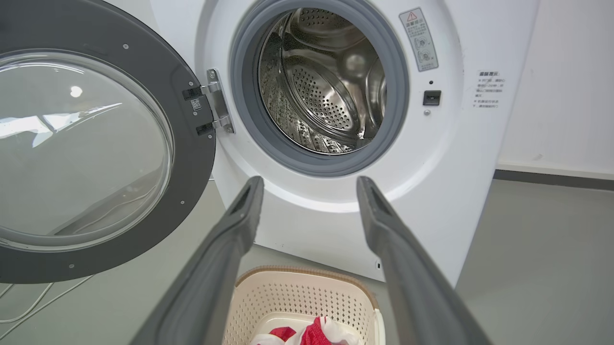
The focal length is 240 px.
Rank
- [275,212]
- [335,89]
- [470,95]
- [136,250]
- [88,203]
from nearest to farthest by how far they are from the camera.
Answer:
[470,95]
[88,203]
[136,250]
[275,212]
[335,89]

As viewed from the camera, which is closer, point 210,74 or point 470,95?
point 470,95

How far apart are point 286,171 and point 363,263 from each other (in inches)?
11.47

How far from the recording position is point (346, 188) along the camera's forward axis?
49.6 cm

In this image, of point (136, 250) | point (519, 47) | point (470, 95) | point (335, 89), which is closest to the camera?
point (519, 47)

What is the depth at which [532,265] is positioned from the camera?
0.590m

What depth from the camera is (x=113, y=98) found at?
36.8 centimetres

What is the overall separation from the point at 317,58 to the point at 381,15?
0.458m

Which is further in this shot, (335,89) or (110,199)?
(335,89)

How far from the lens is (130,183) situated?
420mm

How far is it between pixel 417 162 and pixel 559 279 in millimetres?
536

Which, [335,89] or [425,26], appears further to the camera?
[335,89]

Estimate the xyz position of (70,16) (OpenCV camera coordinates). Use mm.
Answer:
(-326, -215, 314)

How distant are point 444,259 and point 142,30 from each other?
2.237 ft

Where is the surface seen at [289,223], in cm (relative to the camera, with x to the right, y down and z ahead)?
(-3.9, 13.7, 61.1)

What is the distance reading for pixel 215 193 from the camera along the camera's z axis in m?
1.089

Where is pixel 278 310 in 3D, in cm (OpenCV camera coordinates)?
(-6.1, 33.9, 56.8)

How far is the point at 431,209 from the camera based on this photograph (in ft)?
1.375

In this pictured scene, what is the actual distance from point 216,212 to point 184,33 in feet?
2.238

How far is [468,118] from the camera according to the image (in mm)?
322

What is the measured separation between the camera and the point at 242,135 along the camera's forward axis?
0.547 meters

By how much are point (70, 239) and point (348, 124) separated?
74.3cm

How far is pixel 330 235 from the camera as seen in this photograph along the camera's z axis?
1.866 ft
